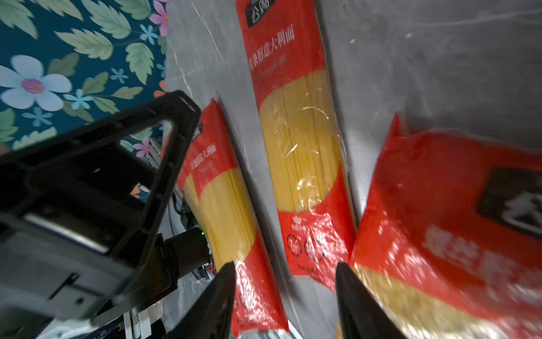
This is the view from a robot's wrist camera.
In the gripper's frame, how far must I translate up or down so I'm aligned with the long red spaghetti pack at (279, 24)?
0.117 metres up

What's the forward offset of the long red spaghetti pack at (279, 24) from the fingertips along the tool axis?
around 0.140 metres

